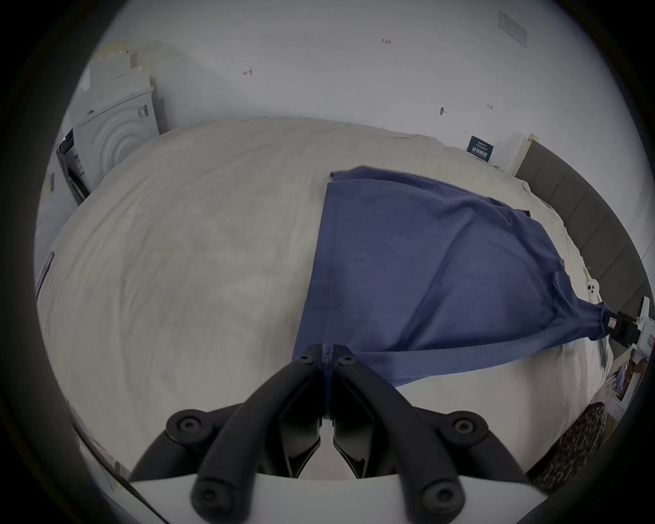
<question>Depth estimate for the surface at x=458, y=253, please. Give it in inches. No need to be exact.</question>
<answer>8 in</answer>
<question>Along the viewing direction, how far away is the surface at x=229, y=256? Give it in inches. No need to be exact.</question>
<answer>8 in</answer>
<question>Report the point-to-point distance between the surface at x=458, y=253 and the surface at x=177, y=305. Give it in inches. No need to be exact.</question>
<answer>13 in</answer>
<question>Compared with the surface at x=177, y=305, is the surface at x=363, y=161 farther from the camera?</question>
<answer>Yes</answer>
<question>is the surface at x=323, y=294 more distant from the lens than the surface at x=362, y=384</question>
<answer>Yes</answer>
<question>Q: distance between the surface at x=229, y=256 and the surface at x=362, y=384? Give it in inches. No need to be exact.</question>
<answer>8 in</answer>
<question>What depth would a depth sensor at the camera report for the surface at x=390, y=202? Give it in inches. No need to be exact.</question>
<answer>10 in</answer>
